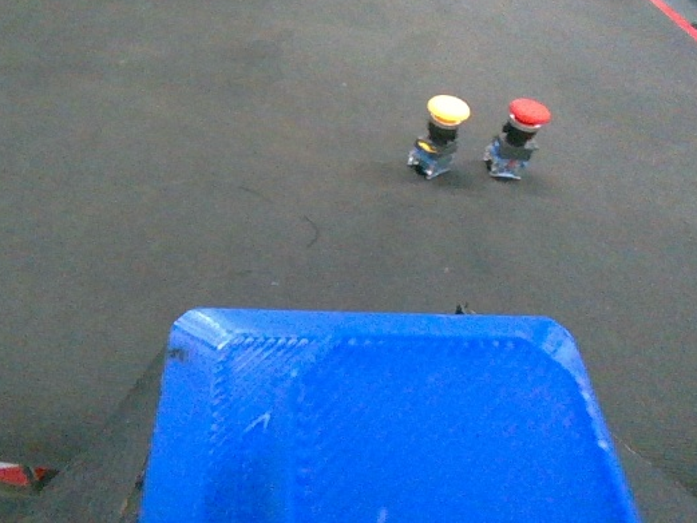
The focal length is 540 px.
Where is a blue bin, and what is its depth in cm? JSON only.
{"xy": [299, 416], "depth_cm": 6.1}
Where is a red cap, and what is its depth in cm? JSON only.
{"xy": [529, 111], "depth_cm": 53.2}
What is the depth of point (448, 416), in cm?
6.3
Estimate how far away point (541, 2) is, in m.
1.023
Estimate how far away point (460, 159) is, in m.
0.598
